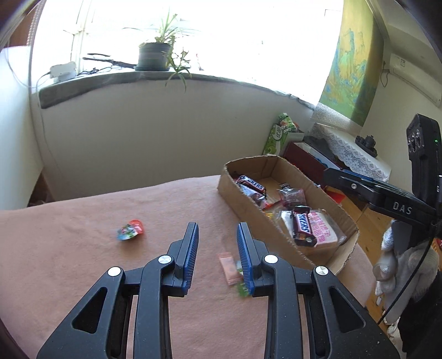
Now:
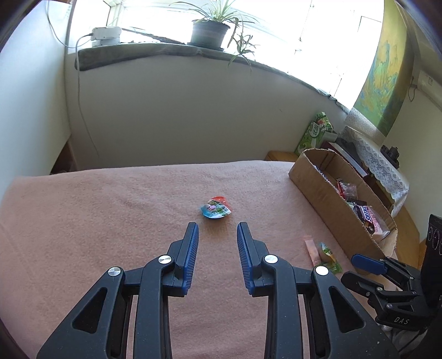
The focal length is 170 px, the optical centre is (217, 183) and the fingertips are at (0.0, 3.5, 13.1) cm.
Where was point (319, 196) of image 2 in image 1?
[242, 210]
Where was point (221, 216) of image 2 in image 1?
[128, 237]
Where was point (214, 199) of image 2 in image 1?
[129, 223]
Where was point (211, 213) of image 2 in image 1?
[122, 235]
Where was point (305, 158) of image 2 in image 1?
[225, 172]
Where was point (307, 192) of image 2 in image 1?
[234, 206]
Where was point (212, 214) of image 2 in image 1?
[123, 237]
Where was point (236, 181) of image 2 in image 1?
[157, 203]
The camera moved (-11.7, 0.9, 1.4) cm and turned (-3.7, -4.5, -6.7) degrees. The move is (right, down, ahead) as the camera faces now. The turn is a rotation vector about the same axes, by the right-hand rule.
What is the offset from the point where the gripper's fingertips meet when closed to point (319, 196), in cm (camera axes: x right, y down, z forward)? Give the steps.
In image 1: (242, 210)
Lens distortion: too large to triangulate
Depth ~ 25.5 cm
Right of the camera ~ 17.4 cm
Down from the camera ~ 2.2 cm
From the fingertips = (right, down, depth) - fingertips = (17.4, 2.2, 25.5) - (0.0, 3.5, 13.1) = (17.4, -1.3, 12.4) cm
Would the fingertips close on that exact spot? no
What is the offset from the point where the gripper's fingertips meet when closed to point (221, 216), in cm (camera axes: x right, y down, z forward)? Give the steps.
In image 1: (128, 237)
Lens distortion: too large to triangulate
Depth ~ 20.0 cm
Right of the camera = (x - centre x) * depth / focal length = (221 - 217) * 20.0 / 170 = 0.5 cm
Down from the camera = (y - centre y) * depth / focal length = (216 - 183) * 20.0 / 170 = 3.9 cm
From the fingertips = (right, down, depth) - fingertips = (0.5, 3.9, 20.0) - (0.0, 3.5, 13.1) = (0.5, 0.4, 6.9) cm
Would the fingertips close on that exact spot? no
